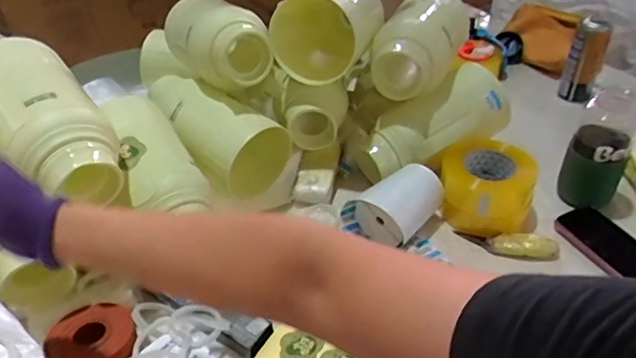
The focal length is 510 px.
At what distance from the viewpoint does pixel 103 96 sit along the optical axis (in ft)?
3.155

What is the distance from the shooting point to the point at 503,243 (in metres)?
0.737

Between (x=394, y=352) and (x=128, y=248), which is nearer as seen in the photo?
(x=394, y=352)

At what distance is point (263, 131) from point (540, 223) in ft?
1.478

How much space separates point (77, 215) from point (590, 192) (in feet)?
2.316

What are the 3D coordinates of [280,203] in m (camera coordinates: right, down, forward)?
(-0.061, 0.040, 0.834)

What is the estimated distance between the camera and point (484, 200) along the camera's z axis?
29.17 inches

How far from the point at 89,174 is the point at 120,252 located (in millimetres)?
205

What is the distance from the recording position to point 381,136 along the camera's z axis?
82.3 centimetres

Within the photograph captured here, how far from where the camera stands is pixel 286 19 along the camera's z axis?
828 mm

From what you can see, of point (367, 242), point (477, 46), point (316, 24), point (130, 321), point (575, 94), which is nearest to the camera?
point (367, 242)

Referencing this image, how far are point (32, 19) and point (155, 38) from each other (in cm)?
137.0

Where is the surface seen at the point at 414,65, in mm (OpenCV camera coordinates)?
(144, -169, 764)

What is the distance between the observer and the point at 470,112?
31.96 inches

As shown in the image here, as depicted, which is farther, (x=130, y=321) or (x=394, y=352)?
(x=130, y=321)

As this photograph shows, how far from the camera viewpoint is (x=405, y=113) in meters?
0.822

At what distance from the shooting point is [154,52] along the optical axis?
958mm

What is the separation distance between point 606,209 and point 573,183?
4.67 inches

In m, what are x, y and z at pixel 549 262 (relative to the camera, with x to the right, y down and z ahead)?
(0.327, 0.117, 0.720)

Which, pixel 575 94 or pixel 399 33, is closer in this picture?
pixel 399 33

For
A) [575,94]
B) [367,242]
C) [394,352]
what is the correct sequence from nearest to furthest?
1. [394,352]
2. [367,242]
3. [575,94]

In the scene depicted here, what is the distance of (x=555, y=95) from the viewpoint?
1.050 metres

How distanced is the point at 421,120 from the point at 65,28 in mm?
1825
